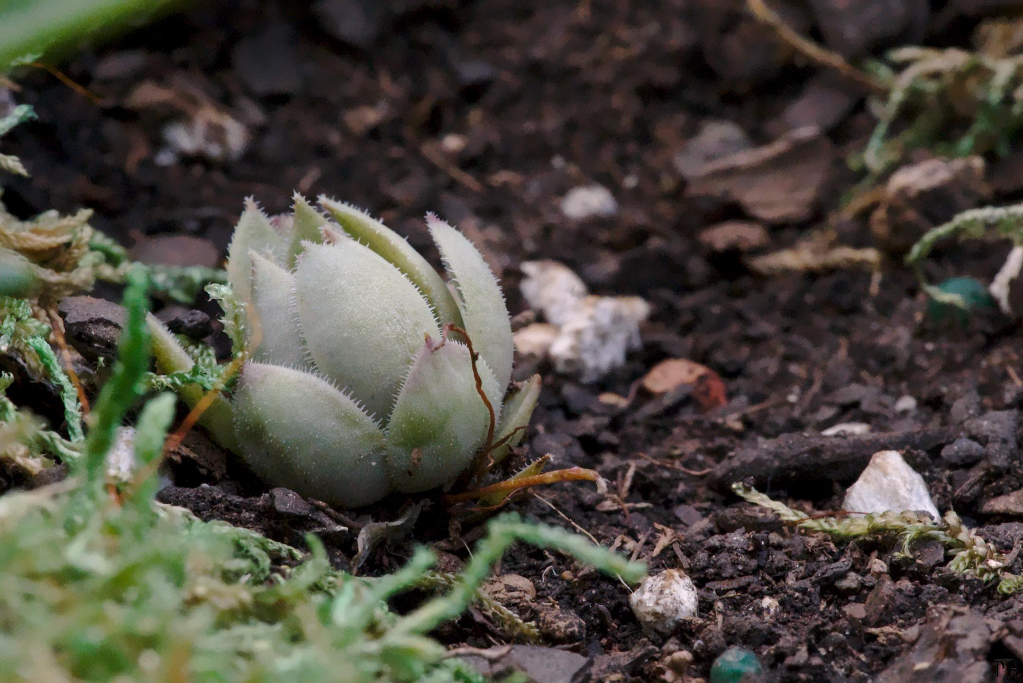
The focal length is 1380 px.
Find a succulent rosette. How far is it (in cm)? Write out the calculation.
Position in the image: (361, 357)
Opposite edges: (229, 281), (518, 437)
Size in pixels = √((518 - 229)² + (437 - 281)²) = 328 px
Actual size ≈ 2.2 cm
Distance from the camera = focal length × actual size / size in pixels = 1380 × 2.2 / 328 = 9.3 cm
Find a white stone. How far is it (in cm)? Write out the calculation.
Position in the image: (578, 321)
Opposite edges: (520, 285), (625, 352)
Size in pixels = √((625 - 520)² + (352 - 285)²) = 125 px
Actual size ≈ 1.1 cm
Distance from the camera = focal length × actual size / size in pixels = 1380 × 1.1 / 125 = 12.1 cm
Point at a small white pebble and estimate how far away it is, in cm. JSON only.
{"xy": [889, 487], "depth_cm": 10.1}
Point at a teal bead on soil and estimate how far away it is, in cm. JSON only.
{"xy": [969, 299], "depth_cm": 12.3}
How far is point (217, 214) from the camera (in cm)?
13.2
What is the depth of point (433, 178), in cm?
14.4
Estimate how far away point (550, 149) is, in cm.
14.9
